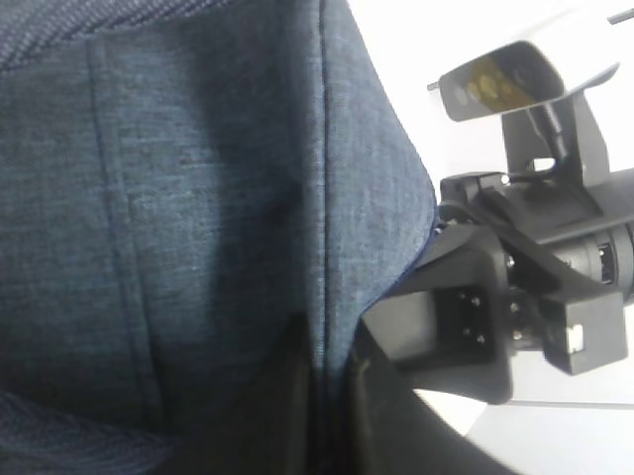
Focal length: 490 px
> What depth does the camera see the spot at (218, 115) at?
A: 215 mm B: 126 mm C: 73 mm D: 43 mm
B
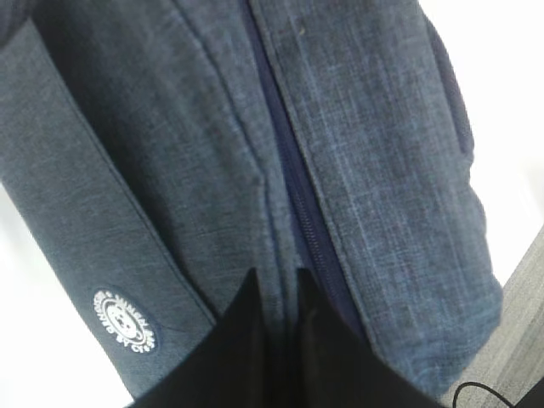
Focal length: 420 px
> What depth does the camera see the spot at (259, 335) at?
A: 212 mm B: 134 mm C: 85 mm D: 54 mm
C
